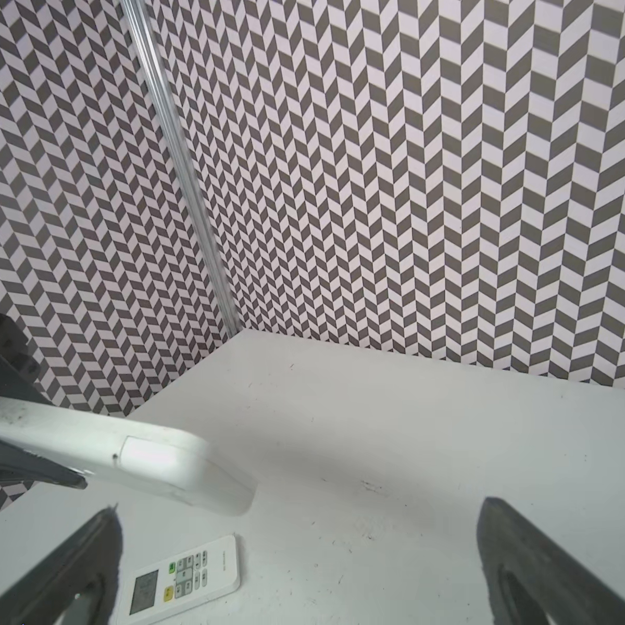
The white remote at (x=191, y=578) — how far ahead of the fingertips along the approach axis?
roughly 16.2 cm

3.1 cm forward along the gripper axis — would that still leave it short of the small white curved plastic cover at (x=146, y=457)? Yes or no?
no

What left-right shift would put the TCP in line with the white remote at (x=191, y=578)?
10.2 cm left

how far sideways is the small white curved plastic cover at (x=146, y=457) from the tool tip
4.4 cm left

